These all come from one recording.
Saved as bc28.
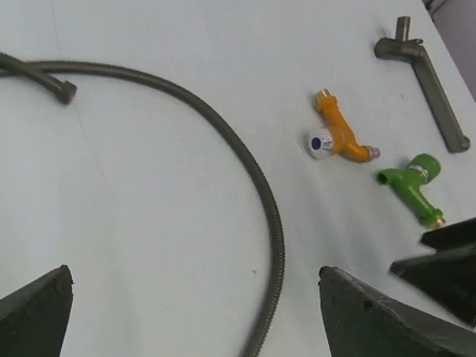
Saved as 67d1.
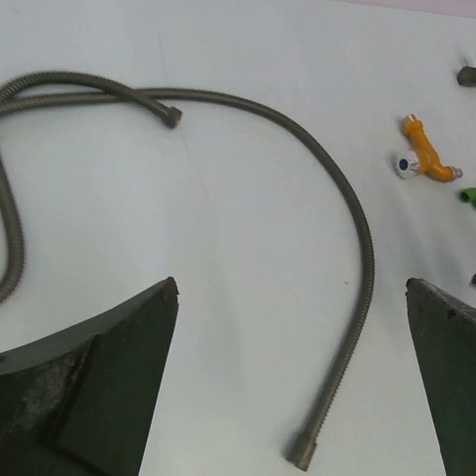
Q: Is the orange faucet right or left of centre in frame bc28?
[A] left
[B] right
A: [B]
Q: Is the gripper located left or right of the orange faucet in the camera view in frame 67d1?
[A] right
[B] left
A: [B]
